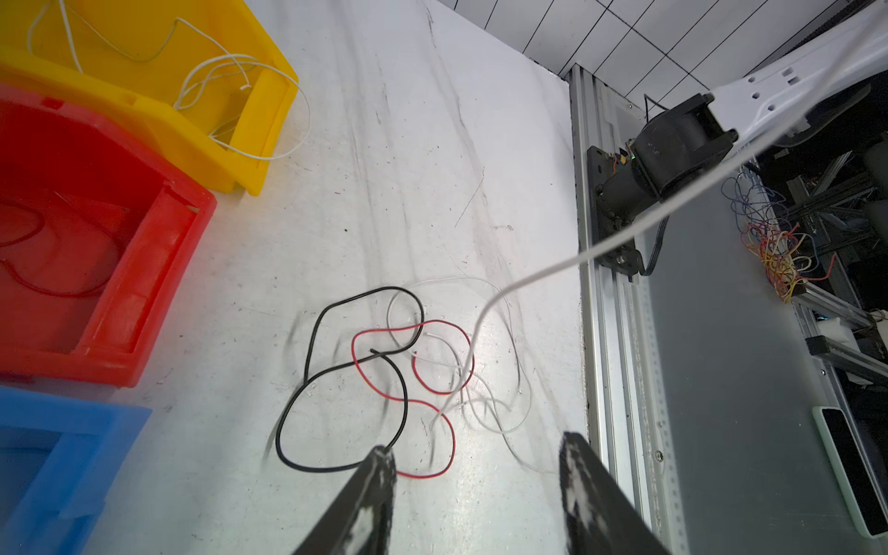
side offset from the fingertips to the red bin located at x=103, y=214: left by 230 millimeters
side offset from the fingertips to the yellow plastic bin located at x=127, y=77: left by 249 millimeters
the red bin located at x=103, y=214 approach depth from fingertips: 135 millimeters
required vertical fingertip shift to the yellow plastic bin located at x=127, y=77, wrist frame: up by 108 millimeters
